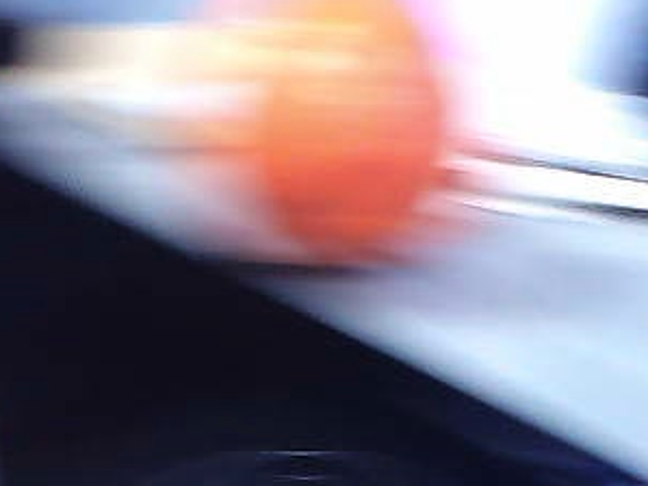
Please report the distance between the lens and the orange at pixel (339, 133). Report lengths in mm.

220

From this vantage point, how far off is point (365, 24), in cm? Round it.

23

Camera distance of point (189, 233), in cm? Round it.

27

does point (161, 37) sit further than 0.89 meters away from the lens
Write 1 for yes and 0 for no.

0

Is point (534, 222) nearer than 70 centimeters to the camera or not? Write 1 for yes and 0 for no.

1

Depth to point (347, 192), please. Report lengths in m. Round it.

0.22

